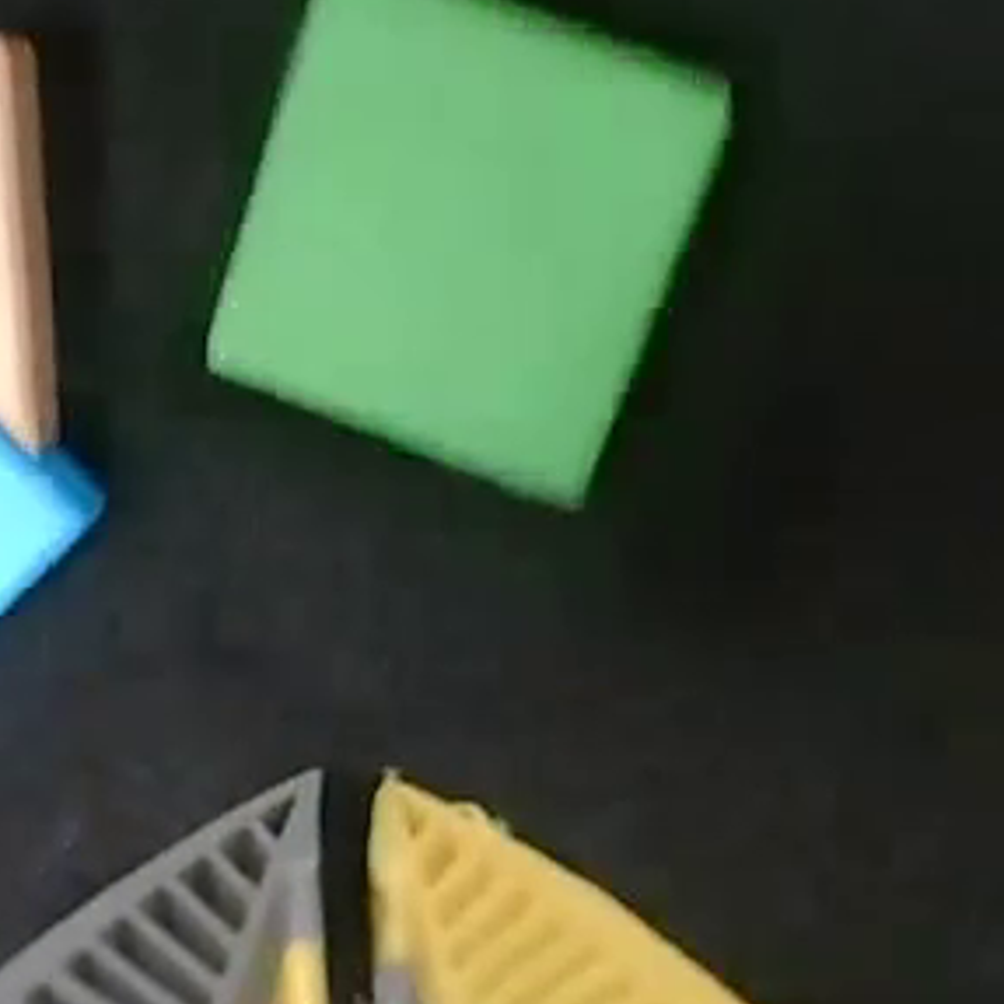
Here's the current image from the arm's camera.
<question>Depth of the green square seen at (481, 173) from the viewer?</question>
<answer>11 centimetres.</answer>
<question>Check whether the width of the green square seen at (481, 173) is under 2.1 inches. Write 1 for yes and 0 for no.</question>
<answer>1</answer>
